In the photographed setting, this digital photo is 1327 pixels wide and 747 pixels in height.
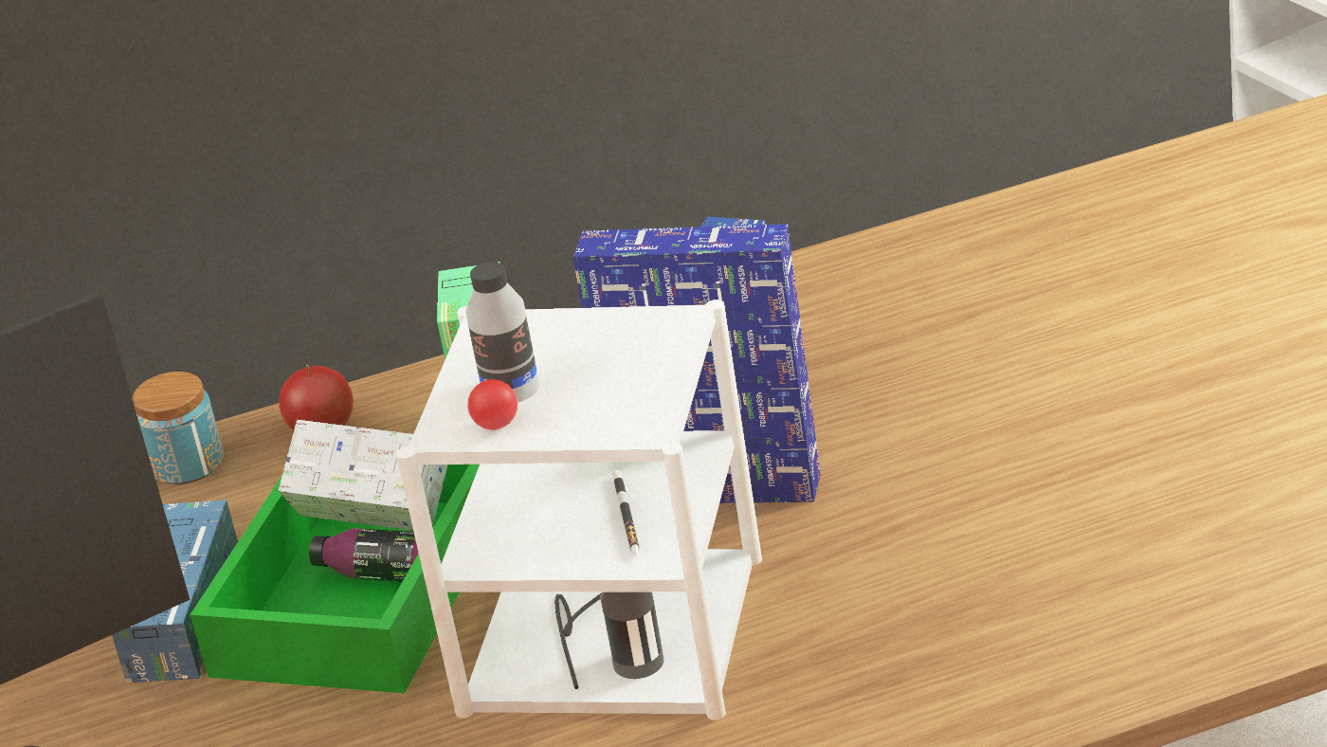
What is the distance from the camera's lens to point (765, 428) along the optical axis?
271.1 centimetres

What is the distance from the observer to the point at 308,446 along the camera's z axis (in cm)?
269.7

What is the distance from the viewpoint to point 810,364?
9.705 feet

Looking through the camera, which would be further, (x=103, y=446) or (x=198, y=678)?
(x=198, y=678)

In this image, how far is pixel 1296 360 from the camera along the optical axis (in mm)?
2840

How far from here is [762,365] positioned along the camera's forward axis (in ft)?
8.76

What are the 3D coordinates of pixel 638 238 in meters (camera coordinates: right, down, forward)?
(-0.024, -0.127, 2.650)

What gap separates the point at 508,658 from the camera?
2.59 metres

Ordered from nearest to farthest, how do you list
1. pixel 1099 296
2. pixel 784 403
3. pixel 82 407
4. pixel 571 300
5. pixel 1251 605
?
pixel 82 407 < pixel 1251 605 < pixel 784 403 < pixel 1099 296 < pixel 571 300

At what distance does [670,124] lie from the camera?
3.36m

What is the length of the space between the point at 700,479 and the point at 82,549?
0.55 meters

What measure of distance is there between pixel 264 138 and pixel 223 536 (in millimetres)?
616

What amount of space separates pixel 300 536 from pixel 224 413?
59.0 cm

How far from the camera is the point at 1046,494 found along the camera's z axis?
8.887 feet

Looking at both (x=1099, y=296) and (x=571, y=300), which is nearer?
(x=1099, y=296)

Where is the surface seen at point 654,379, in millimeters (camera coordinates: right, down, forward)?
(-8, 5, 2441)

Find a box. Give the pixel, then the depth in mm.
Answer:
(353, 475), 2677 mm

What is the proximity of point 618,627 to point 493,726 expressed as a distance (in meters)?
0.15
